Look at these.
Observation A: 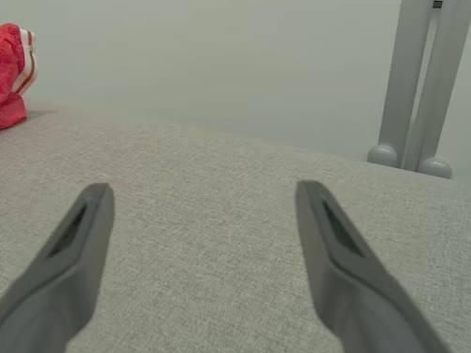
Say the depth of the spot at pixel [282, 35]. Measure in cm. ~65.5 cm.
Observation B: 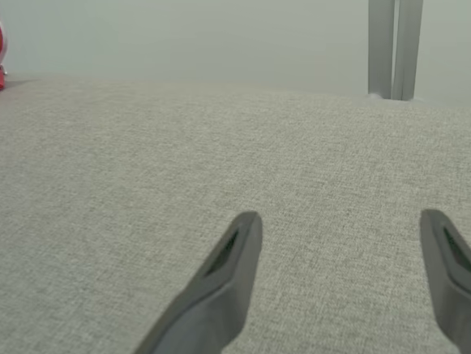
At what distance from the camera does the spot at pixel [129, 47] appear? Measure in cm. ~81.3 cm.
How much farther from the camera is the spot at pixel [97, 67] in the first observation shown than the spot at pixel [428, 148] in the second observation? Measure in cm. 59.5 cm.
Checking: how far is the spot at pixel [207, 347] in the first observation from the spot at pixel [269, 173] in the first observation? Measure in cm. ~16.7 cm.
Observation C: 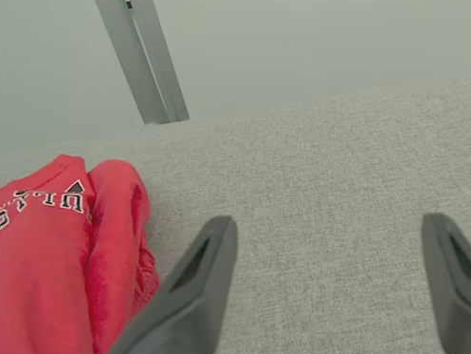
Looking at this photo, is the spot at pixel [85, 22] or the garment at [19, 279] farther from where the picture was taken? The spot at pixel [85, 22].
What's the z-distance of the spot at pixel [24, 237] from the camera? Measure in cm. ~19.9 cm.
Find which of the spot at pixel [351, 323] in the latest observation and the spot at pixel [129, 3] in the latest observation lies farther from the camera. The spot at pixel [129, 3] in the latest observation.
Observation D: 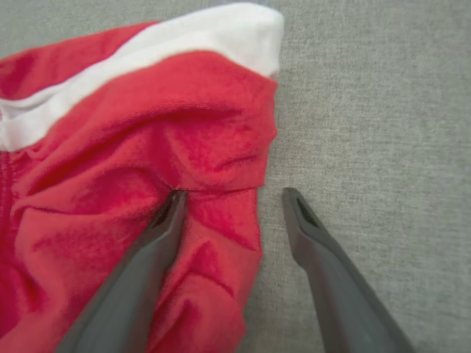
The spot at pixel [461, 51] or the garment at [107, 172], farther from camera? The spot at pixel [461, 51].
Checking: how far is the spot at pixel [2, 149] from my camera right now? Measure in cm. ~9.8 cm.
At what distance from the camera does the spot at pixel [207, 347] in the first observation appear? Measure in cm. ~21.0 cm.
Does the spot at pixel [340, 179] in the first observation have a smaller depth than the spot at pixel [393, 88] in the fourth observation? No.
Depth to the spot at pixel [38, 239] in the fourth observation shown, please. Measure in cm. ~8.0 cm.
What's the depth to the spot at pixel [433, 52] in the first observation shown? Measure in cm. ~58.6 cm.
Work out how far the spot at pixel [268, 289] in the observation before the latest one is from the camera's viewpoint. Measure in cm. ~23.1 cm.
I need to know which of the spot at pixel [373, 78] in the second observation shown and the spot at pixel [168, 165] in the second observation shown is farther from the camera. The spot at pixel [373, 78] in the second observation shown.
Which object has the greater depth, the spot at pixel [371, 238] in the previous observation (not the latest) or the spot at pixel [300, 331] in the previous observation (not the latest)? The spot at pixel [371, 238] in the previous observation (not the latest).
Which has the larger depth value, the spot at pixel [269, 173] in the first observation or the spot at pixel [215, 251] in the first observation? The spot at pixel [269, 173] in the first observation.
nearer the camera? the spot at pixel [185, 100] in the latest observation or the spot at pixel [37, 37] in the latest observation The spot at pixel [185, 100] in the latest observation.
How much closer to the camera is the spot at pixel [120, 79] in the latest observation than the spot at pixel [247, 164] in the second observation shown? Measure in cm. 16.7 cm.
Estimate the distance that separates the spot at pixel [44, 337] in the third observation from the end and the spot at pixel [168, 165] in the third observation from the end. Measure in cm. ~11.7 cm.
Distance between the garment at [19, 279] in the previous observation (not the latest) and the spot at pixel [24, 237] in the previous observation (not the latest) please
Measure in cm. ~2.8 cm.
